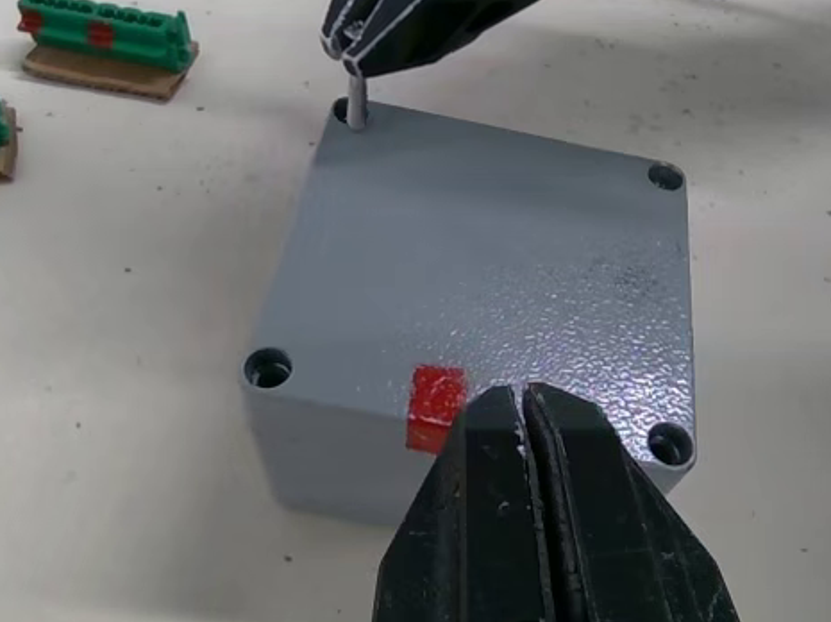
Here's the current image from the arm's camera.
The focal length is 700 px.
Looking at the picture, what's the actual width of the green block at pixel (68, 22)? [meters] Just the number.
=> 0.015
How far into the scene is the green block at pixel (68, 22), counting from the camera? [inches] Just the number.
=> 8.1
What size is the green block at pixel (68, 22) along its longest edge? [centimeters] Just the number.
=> 4.9
